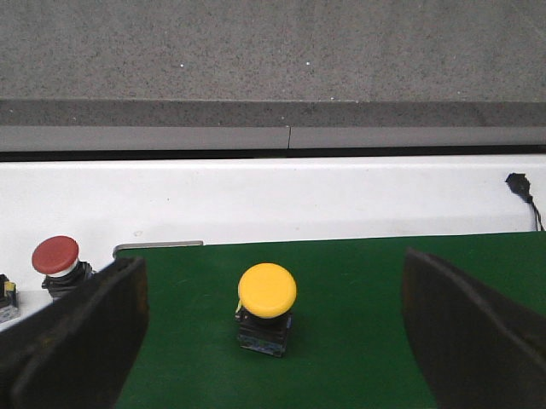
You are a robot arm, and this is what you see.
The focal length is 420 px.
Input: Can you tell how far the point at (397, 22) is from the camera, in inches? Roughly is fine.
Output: 25 inches
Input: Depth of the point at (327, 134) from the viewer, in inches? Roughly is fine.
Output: 21 inches
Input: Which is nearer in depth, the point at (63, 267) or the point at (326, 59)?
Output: the point at (63, 267)
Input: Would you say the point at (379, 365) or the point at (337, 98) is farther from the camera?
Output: the point at (337, 98)
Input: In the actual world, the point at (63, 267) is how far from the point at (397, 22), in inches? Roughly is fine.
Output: 22 inches
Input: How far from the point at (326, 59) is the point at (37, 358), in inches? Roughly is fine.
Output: 21 inches
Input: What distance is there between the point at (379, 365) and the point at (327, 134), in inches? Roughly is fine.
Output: 12 inches
